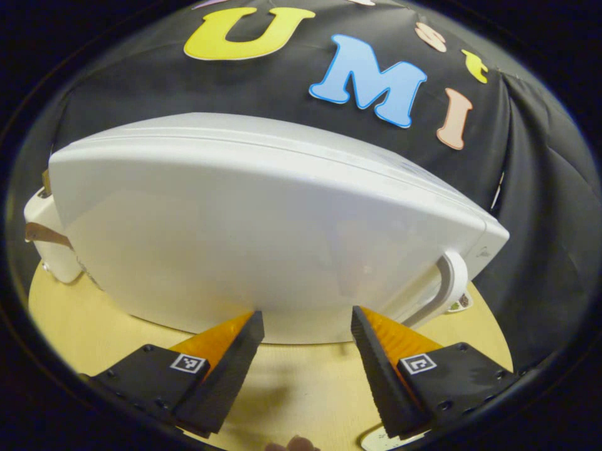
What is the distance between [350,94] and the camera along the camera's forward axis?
1.531ft

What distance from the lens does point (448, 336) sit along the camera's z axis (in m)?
0.283

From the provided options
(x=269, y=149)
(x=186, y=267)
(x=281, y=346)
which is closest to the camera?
(x=269, y=149)

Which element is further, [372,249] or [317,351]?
[317,351]

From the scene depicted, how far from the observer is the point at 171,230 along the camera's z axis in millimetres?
93

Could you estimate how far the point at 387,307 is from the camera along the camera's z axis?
165 mm

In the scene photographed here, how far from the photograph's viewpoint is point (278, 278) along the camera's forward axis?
121 mm

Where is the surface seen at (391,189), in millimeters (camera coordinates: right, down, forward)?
(46, -21, 93)

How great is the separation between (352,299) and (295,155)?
0.127m

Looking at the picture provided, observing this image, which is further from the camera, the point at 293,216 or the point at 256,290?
the point at 256,290

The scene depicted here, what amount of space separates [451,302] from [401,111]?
68.0 centimetres

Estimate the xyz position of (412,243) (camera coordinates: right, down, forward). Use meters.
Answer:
(0.070, 0.013, 0.112)

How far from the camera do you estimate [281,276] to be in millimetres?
121

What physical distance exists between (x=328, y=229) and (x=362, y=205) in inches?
0.84

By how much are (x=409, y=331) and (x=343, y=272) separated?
0.208 feet

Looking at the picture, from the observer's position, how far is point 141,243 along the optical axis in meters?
0.097

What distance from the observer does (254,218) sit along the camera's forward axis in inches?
3.63

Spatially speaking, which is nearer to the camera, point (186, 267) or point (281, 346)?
point (186, 267)

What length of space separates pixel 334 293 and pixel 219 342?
89 millimetres

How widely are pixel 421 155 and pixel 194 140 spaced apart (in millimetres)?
780

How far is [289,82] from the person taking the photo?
42.1 centimetres

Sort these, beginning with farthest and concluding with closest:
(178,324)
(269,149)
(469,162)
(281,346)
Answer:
(469,162), (281,346), (178,324), (269,149)

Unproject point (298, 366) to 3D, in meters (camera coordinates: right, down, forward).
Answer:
(-0.005, 0.216, 0.207)
